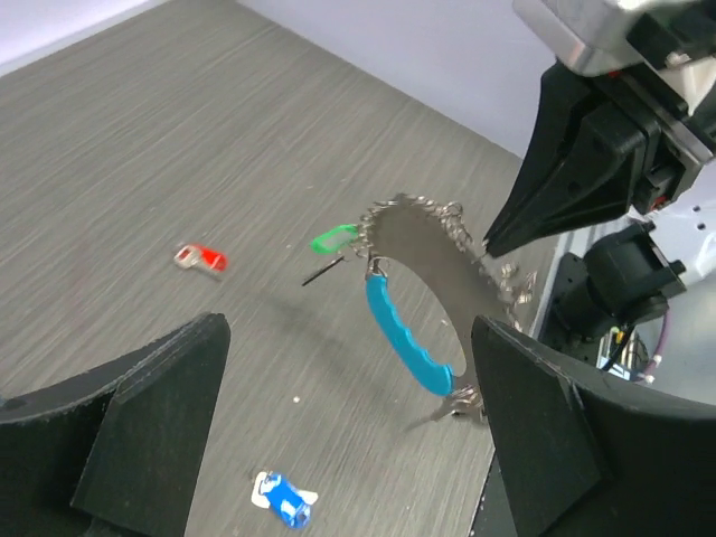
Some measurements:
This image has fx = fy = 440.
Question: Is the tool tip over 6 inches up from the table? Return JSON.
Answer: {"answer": true}

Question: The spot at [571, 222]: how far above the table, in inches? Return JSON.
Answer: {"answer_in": 9.6}

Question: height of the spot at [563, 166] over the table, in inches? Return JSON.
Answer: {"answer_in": 11.3}

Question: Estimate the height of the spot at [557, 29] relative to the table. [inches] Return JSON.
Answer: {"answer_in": 13.7}

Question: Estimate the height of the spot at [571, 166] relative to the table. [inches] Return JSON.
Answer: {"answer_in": 11.5}

